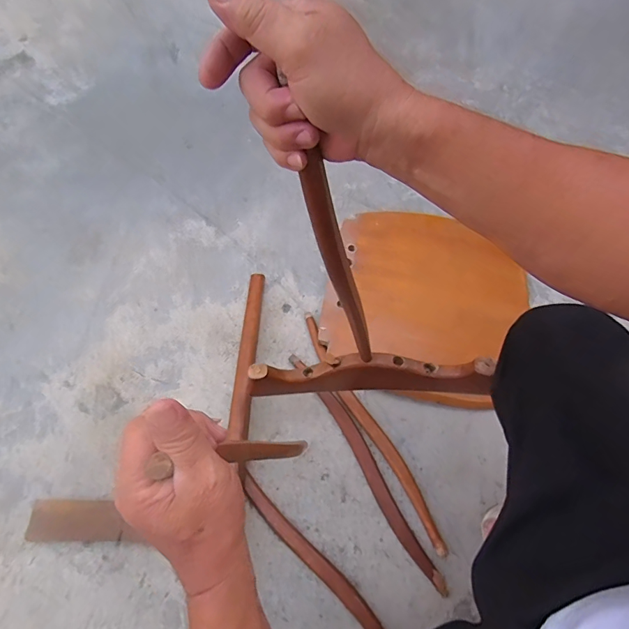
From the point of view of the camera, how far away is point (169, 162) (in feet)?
3.611

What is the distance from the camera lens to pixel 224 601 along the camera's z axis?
0.258m

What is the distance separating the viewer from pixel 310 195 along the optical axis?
320 millimetres

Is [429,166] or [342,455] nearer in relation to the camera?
[429,166]

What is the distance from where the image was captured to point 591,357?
451mm

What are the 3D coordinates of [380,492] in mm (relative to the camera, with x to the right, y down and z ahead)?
(114, 308, 713)

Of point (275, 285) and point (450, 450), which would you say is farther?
point (275, 285)

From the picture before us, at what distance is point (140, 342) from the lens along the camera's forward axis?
33.62 inches

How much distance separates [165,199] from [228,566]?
3.137 feet

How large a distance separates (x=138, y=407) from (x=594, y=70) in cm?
169.8

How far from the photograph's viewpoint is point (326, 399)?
2.580ft

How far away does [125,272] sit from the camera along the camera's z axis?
0.931m

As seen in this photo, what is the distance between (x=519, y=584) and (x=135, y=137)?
1278 millimetres

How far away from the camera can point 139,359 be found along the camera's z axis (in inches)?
32.91

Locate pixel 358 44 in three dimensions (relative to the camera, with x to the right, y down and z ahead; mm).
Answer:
(25, -154, 236)

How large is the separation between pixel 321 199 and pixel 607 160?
191 millimetres

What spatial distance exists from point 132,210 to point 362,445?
0.785 metres

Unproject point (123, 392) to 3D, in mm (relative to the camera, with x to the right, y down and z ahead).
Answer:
(-373, 152, 806)

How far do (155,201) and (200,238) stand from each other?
17.6cm

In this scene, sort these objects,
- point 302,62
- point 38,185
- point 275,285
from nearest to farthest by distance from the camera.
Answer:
point 302,62, point 275,285, point 38,185

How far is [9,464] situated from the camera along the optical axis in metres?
0.742

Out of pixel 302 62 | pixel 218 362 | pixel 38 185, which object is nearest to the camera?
pixel 302 62

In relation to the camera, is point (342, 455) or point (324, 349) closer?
point (342, 455)
